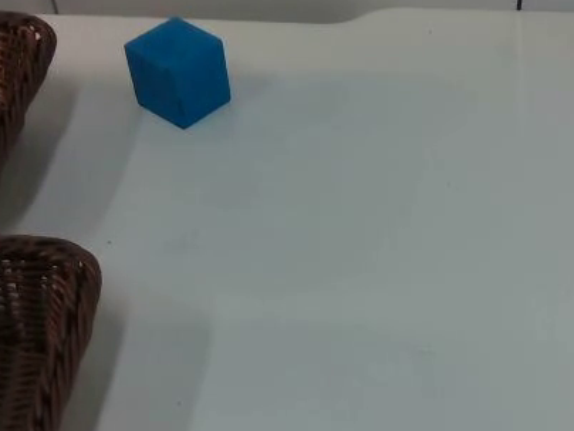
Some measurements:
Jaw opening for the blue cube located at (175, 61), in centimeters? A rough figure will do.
7cm
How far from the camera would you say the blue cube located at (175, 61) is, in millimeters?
594mm
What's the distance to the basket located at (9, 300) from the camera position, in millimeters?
470mm
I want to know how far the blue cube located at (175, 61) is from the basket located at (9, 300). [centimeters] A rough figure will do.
22cm
